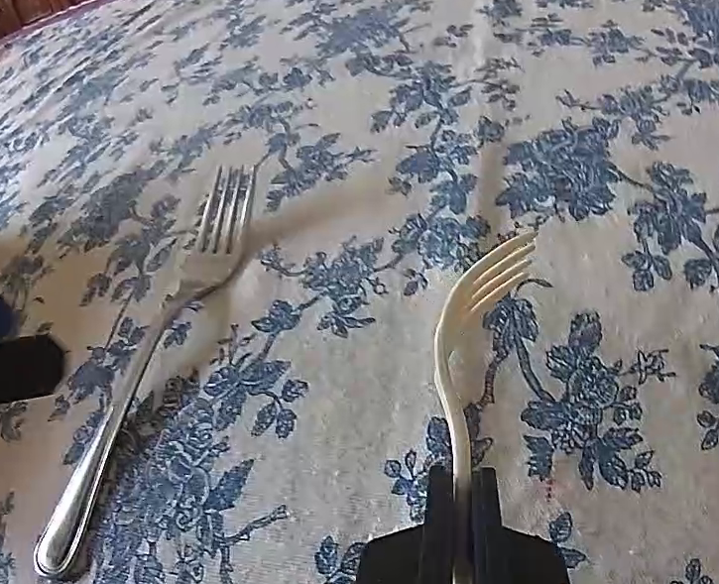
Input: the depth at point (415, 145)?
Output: 0.269 metres
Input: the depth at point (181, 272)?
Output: 0.251 metres
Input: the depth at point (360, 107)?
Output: 0.305 metres
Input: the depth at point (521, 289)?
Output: 0.196 metres
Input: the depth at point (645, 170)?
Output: 0.221 metres
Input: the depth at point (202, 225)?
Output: 0.269 metres
